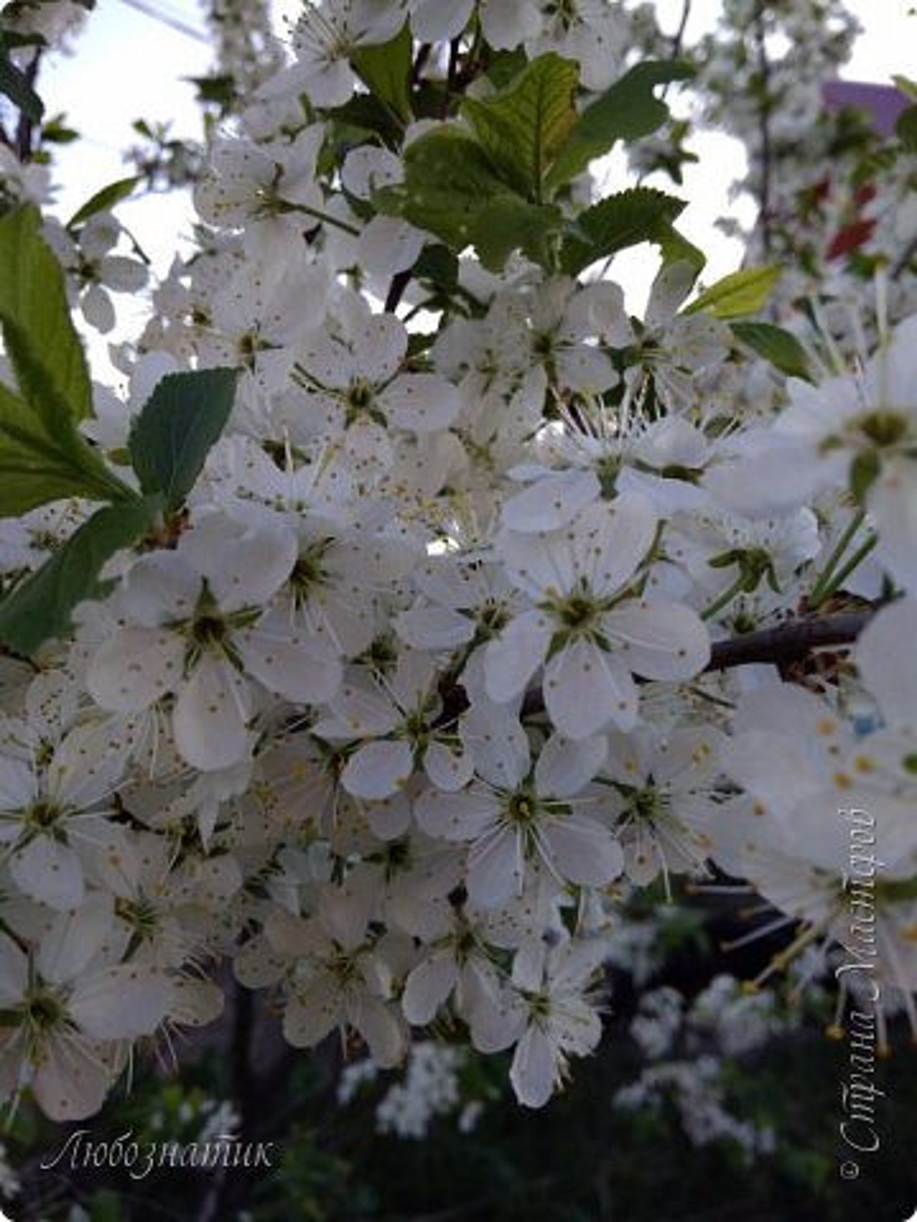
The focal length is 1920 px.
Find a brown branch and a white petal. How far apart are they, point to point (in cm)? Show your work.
Brown branch: pixel (790, 640), depth ≈ 22.3 cm
White petal: pixel (212, 716), depth ≈ 22.8 cm
Offset in the image plane ≈ 6.8 cm
Depth offset = 22.8 - 22.3 = 0.5 cm
Total distance = sqrt(offset in the image plane^2 + depth offset^2) = sqrt(6.8^2 + 0.5^2) = 6.8 cm
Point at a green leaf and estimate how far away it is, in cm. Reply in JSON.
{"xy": [467, 199], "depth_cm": 27.2}
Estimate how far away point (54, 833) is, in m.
0.239
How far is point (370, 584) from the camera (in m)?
0.237
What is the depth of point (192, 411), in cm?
23.0
